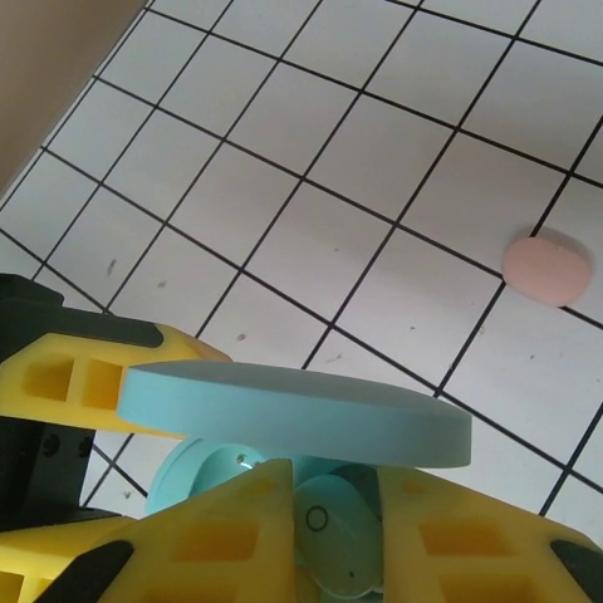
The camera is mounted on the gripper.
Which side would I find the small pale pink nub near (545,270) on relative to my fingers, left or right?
Right, no doubt.
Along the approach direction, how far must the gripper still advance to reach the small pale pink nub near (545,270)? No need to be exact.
Looks like 10 in.
